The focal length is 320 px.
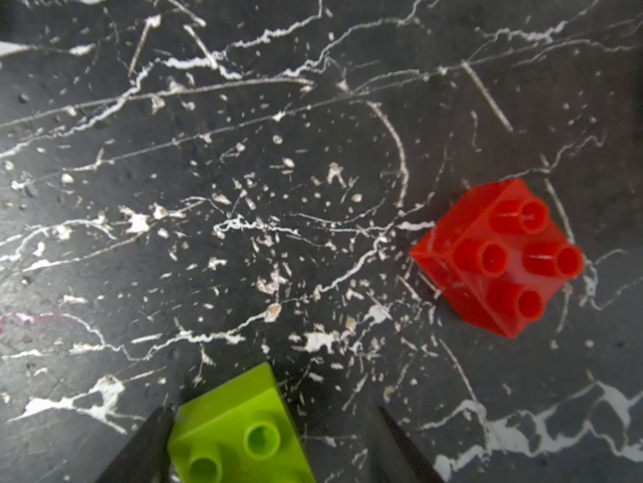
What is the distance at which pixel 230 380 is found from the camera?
10.1 centimetres

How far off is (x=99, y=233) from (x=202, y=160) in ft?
0.12

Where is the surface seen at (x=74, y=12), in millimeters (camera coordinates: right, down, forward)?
(-75, -65, 87)

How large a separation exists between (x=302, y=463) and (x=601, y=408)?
0.387ft

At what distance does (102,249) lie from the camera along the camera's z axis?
0.09 metres

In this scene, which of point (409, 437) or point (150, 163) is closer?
point (150, 163)

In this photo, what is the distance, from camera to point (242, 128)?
101mm

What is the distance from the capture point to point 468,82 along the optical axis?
121 mm

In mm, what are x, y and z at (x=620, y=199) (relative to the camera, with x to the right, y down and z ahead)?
(108, -14, 138)

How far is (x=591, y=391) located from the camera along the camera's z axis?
0.14 m

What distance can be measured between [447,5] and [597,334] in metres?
0.12

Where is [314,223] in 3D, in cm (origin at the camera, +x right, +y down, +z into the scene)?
(-0.3, -0.6, 10.8)

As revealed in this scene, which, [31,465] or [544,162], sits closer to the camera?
[31,465]

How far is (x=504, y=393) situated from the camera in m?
0.13

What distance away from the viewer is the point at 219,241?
0.328 ft

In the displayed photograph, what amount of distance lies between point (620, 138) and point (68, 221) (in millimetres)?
193

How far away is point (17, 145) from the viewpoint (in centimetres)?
8.3

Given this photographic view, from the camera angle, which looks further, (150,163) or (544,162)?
(544,162)

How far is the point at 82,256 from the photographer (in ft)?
0.29

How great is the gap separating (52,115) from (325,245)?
9.3 centimetres

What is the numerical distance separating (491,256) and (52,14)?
14.5 centimetres
